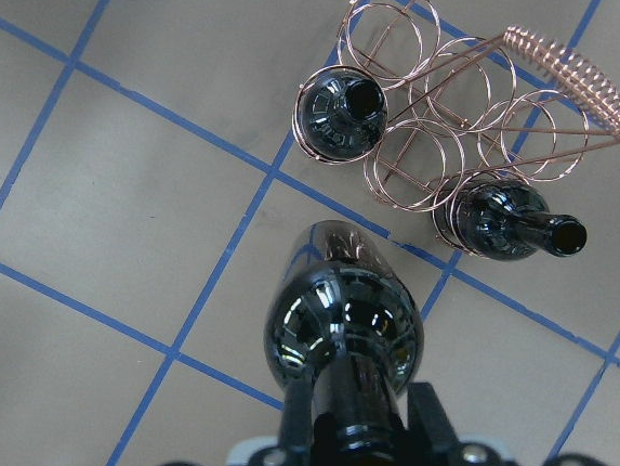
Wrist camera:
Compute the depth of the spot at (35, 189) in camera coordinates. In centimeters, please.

About 56.0 cm.

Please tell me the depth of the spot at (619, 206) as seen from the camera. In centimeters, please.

About 59.7 cm.

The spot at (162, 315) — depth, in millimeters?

About 583 mm.

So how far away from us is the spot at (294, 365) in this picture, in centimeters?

About 20.9 cm.

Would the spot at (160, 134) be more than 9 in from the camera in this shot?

Yes.

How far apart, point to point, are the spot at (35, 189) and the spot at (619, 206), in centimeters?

About 68.2 cm.

